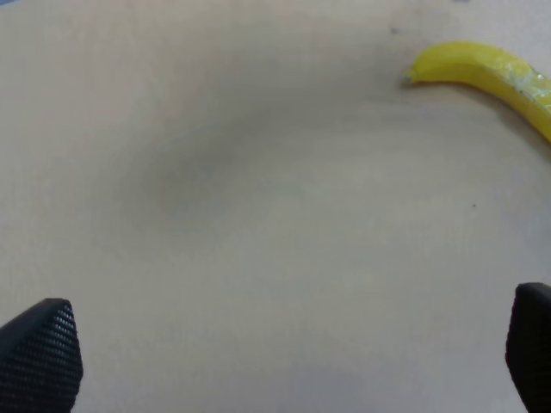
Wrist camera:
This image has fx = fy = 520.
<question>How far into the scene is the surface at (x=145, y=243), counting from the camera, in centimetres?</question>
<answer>41.5 cm</answer>
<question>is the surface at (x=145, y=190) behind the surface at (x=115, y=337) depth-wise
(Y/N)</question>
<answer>Y</answer>
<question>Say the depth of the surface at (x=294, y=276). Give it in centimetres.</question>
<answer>39.6 cm</answer>
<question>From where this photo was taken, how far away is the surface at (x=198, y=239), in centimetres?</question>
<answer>41.6 cm</answer>
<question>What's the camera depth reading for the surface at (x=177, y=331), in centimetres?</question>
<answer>37.5 cm</answer>
